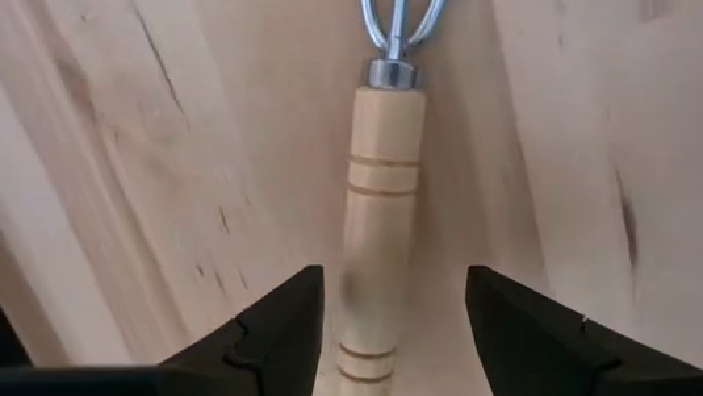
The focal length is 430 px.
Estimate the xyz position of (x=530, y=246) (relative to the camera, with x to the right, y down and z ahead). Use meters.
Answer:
(0.048, 0.013, 0.113)

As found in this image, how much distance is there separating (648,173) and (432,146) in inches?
2.11

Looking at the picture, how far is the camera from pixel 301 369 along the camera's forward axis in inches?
3.22

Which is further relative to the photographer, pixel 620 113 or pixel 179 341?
pixel 179 341

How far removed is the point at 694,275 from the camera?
0.355 ft

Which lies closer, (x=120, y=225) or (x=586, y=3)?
(x=586, y=3)

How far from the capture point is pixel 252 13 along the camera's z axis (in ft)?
0.361

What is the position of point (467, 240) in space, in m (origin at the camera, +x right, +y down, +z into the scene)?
(0.032, 0.012, 0.116)

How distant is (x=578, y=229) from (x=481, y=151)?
0.033 m

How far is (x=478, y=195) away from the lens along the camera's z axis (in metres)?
0.112

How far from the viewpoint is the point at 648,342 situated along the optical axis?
115 millimetres

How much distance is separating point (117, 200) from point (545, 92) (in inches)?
4.91

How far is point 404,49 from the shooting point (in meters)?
0.102

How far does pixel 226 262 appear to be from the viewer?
0.130 metres

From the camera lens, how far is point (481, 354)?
0.308ft

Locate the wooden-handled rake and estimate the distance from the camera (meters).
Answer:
(383, 171), 0.101 meters

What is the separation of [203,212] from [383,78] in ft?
0.220

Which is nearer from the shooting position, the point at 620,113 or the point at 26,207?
the point at 620,113
